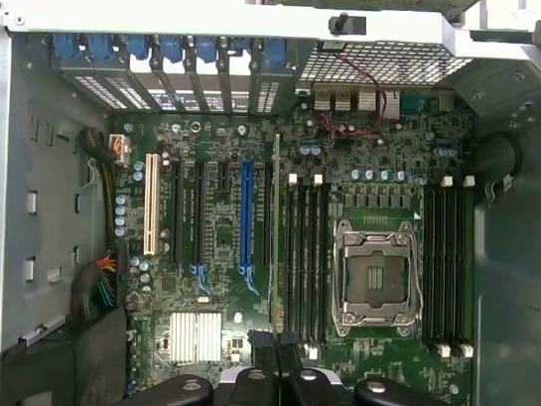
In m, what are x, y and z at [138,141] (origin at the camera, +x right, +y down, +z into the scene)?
(-0.117, -0.054, 0.340)

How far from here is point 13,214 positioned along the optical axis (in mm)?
200

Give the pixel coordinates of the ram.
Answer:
(276, 234)

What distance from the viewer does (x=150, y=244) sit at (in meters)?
0.33

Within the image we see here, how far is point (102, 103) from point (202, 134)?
0.282 ft

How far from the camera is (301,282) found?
1.136ft

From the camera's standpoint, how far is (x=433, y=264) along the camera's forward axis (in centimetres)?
35.5

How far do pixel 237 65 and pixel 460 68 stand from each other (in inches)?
6.39

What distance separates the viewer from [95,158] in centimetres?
28.2

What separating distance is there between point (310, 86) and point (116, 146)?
0.17m

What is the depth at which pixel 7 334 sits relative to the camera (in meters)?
0.20

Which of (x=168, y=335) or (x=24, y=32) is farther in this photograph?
(x=168, y=335)

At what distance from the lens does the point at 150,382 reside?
33.6cm

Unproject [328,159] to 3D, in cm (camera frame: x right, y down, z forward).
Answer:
(5.1, -3.9, 35.2)

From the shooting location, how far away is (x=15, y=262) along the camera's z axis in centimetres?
20.3

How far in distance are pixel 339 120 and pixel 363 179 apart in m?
0.06

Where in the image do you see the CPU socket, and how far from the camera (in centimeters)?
(374,274), 35.0 centimeters

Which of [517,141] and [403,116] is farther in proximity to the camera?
[403,116]

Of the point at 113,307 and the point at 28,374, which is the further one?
the point at 113,307
